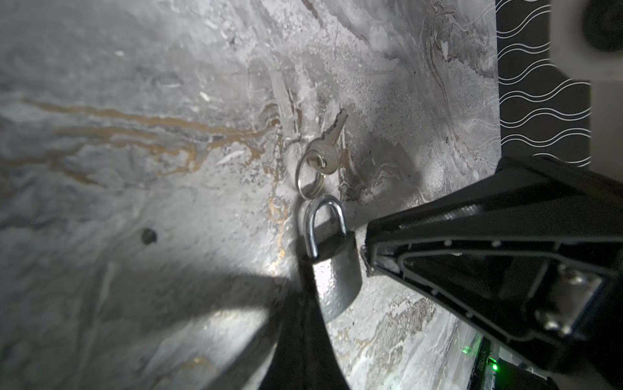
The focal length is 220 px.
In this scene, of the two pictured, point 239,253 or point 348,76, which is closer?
point 239,253

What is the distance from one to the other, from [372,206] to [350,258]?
0.144ft

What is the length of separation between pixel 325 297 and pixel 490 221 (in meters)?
0.07

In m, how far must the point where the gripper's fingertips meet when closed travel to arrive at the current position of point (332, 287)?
0.01

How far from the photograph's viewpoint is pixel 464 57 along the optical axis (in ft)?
0.88

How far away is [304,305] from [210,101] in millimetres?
77

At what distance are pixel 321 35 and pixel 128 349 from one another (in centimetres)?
13.3

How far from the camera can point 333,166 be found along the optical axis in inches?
4.49

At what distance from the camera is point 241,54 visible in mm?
81

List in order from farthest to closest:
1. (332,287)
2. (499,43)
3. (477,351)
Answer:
(499,43) > (477,351) > (332,287)

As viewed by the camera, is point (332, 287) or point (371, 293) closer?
point (332, 287)

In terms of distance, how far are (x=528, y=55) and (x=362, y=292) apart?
555mm

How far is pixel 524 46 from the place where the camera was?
0.41m

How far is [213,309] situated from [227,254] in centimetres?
1.7

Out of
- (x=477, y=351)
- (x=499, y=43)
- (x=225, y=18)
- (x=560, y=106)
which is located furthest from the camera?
(x=499, y=43)

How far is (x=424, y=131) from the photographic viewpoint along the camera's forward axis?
0.630ft

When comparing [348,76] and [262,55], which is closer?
[262,55]

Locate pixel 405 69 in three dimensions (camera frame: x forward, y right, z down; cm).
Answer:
(16.5, 7.5, -8.0)

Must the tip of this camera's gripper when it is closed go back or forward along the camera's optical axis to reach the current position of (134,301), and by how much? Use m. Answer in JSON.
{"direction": "back", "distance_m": 0.033}

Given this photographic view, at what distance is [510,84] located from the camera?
0.44 metres

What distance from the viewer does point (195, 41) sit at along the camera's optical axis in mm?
70

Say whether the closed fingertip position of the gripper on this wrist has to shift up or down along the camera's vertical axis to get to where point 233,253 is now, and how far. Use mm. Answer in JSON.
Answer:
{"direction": "up", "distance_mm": 27}

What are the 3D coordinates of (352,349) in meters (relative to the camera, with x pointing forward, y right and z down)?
(0.127, 0.027, 0.091)

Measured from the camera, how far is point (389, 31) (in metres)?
0.15

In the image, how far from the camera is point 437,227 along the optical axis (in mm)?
93

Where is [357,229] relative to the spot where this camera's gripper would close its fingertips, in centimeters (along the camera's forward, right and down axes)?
(3.5, 3.1, -2.5)

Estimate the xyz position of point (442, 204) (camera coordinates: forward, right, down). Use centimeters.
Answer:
(10.3, 6.5, 1.0)
